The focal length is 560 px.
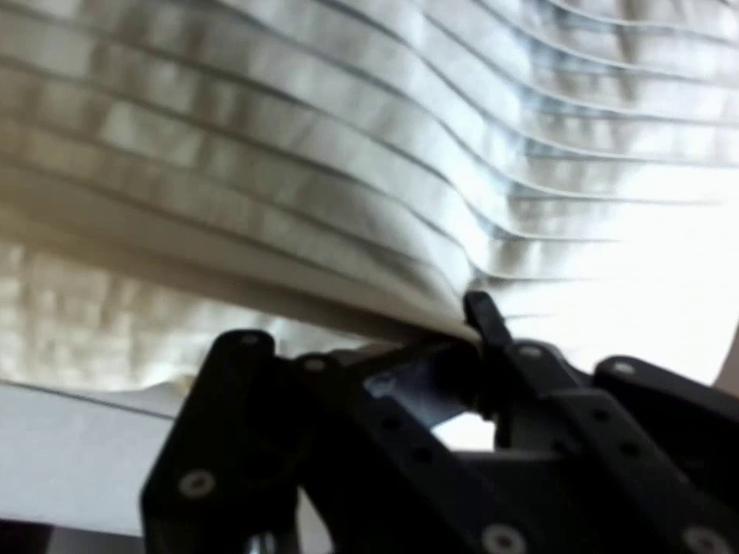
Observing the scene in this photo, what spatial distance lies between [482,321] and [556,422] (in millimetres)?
49

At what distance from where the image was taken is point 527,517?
0.238ft

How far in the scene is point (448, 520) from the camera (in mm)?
74

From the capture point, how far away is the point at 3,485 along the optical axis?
1.667ft

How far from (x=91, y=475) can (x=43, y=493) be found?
0.179 ft

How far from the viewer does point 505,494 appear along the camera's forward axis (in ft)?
0.25

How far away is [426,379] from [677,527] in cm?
5.8

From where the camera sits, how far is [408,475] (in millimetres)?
82

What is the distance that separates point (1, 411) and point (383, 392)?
0.45 meters

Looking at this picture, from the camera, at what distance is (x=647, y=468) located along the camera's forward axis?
85 mm

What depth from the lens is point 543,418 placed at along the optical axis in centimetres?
11.0

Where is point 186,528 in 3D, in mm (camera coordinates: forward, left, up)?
(77, 25, -35)

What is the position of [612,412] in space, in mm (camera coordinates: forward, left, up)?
(100, -42, -24)

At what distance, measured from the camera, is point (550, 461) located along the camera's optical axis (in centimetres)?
9.6

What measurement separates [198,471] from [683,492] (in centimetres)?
7.0

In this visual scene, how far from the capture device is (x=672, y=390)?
0.12 meters

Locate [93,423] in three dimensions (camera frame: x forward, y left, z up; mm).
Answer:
(476, 236, -126)
